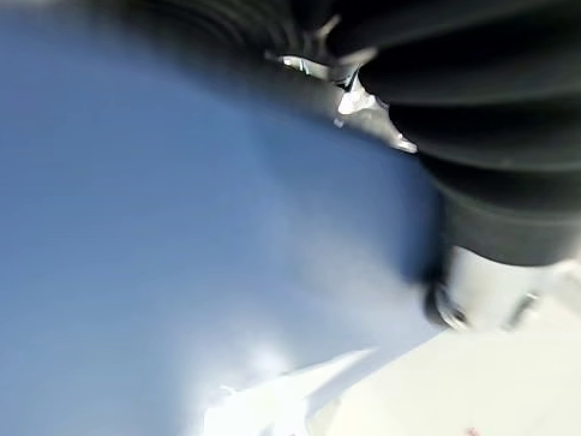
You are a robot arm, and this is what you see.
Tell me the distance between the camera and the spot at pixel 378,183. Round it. 8 centimetres
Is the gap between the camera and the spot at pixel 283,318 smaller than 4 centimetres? no
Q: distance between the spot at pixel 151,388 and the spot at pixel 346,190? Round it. 7 centimetres
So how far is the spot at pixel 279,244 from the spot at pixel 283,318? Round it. 3 centimetres
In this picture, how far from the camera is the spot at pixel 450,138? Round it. 7 centimetres
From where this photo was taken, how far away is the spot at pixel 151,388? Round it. 9 centimetres
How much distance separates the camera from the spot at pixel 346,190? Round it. 8 centimetres
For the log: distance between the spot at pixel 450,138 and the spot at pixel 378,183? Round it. 2 centimetres
